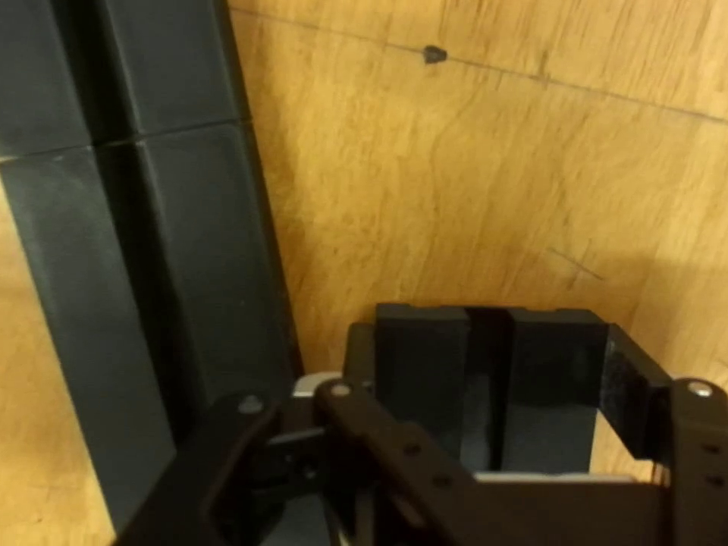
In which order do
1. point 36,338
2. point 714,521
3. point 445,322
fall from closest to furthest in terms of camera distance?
point 714,521 → point 445,322 → point 36,338

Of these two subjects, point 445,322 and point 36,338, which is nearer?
point 445,322

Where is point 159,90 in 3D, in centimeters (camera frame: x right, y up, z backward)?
(-5.0, 4.5, -13.8)

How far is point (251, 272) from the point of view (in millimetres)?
148

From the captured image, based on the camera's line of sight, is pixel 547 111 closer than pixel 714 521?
No

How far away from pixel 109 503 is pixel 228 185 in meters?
0.100

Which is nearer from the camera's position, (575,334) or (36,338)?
(575,334)

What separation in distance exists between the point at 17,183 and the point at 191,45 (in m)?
0.056

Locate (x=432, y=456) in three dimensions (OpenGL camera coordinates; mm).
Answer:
(11, -30, -91)

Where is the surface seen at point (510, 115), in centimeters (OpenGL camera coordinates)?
(4.0, 4.3, -15.0)

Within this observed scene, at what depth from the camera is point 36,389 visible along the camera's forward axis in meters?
0.173

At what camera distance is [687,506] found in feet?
0.256

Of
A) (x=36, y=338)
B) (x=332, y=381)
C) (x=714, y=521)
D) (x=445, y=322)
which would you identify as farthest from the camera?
(x=36, y=338)

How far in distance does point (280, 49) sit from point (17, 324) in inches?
4.39

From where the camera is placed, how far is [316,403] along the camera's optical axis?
11.8cm

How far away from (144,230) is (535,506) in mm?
117

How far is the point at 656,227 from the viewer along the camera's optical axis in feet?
0.511

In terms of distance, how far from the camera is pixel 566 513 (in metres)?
0.087

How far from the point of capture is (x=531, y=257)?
0.159 m

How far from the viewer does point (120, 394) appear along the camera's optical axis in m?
0.155

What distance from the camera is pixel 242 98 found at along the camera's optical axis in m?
0.143

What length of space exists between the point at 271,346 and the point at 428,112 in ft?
0.250

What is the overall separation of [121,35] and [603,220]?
134 millimetres
